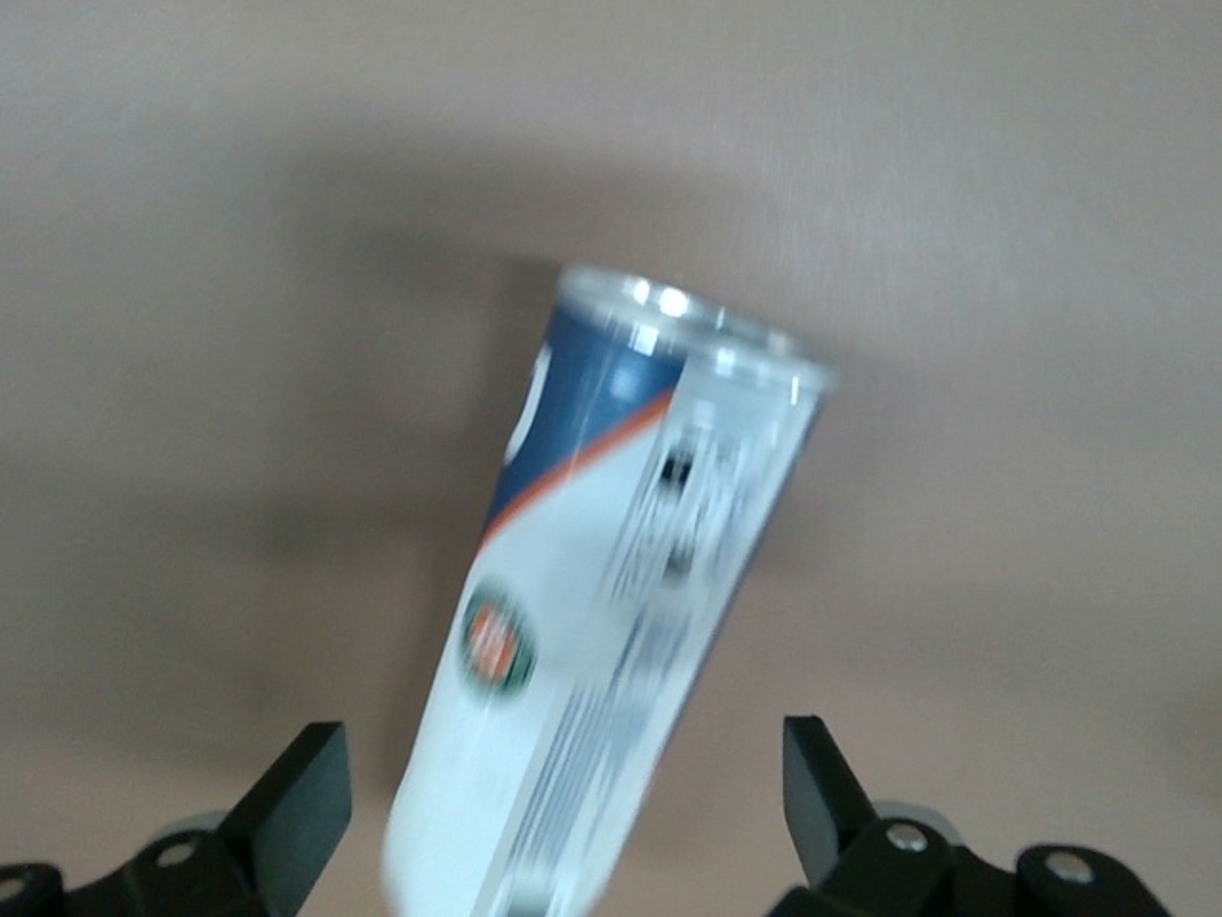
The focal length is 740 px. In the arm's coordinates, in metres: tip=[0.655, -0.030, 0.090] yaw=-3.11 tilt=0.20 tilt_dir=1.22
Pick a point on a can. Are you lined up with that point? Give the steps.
Can: at (659, 434)
Going straight down, the gripper lands at: (575, 688)
Offset right in the picture ≈ 0.020 m
Offset up in the picture ≈ 0.062 m
Picture right, in the arm's axes = (cos(yaw), sin(yaw)) = (cos(-3.11), sin(-3.11)) = (-1.000, -0.032)
Picture up, in the arm's axes = (-sin(yaw), cos(yaw)) = (0.032, -1.000)
Move = offset right * picture right + offset up * picture up = 0.020 * (-1.000, -0.032) + 0.062 * (0.032, -1.000) = (-0.018, -0.063) m
New position = tip + move = (0.655, -0.030) + (-0.018, -0.063) = (0.637, -0.093) m
Distance to move = sqrt((-0.018)^2 + (-0.063)^2) = 0.066 m
Lined up (within 0.02 m)? 0.066 >= 0.02, so no
